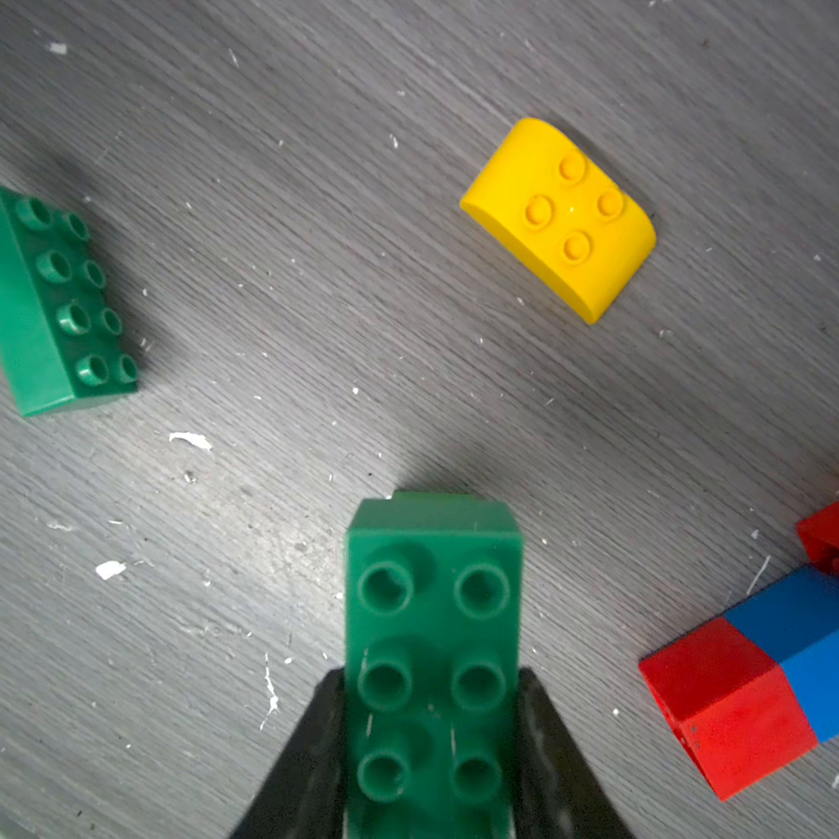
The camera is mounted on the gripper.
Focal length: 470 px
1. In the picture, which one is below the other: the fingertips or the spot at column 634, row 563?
the fingertips
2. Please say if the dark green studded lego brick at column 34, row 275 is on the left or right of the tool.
left
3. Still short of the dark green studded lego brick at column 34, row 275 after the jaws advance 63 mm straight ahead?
yep
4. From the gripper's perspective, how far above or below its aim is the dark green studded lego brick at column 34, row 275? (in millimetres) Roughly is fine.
up: 62 mm
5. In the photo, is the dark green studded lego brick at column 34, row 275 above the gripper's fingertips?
yep
